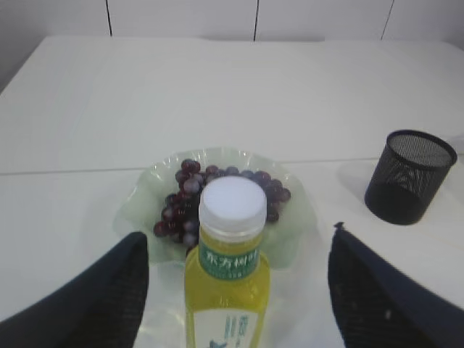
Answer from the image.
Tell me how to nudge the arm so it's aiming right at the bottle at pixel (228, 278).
Left: 0.6 cm, then down: 7.9 cm

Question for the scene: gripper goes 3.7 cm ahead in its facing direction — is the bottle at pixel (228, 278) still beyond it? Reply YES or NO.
YES

